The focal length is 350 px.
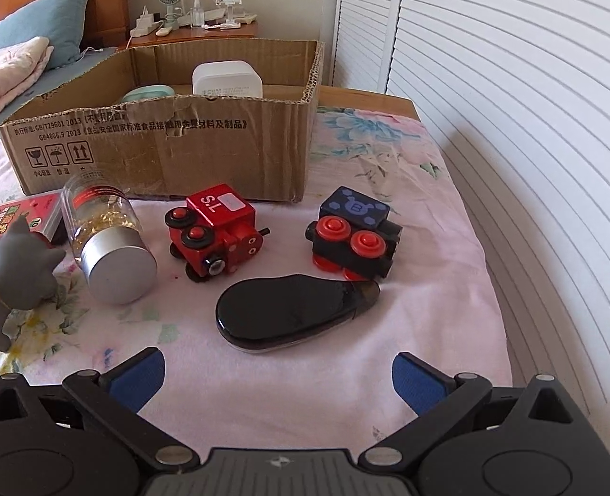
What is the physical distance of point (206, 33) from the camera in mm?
1024

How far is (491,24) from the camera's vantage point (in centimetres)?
35.0

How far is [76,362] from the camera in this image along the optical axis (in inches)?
5.92

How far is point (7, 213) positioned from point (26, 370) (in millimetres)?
140

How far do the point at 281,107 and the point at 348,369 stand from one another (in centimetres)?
14.7

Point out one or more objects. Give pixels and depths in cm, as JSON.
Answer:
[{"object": "cardboard box", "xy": [178, 144], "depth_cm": 21.2}, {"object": "glossy black case", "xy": [287, 311], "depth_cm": 17.3}, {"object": "dark blue toy car", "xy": [354, 240], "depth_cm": 19.2}, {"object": "red toy train", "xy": [213, 237], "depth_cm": 18.5}]

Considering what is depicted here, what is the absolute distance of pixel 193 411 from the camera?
14.2 cm

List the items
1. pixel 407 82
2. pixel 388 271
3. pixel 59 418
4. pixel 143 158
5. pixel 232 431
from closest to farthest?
pixel 59 418 → pixel 232 431 → pixel 388 271 → pixel 143 158 → pixel 407 82

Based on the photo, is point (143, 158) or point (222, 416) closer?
point (222, 416)

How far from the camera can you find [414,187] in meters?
0.271

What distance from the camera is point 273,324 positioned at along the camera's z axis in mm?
166

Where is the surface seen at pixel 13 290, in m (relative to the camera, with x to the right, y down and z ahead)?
(-0.159, 0.020, 0.144)

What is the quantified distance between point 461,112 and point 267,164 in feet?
1.270

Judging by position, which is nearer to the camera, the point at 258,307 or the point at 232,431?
the point at 232,431

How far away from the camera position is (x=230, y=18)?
1117 millimetres

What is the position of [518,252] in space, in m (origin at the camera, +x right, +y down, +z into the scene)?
(0.253, 0.001, 0.364)

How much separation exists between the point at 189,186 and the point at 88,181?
0.071 m

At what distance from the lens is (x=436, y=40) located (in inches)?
19.72
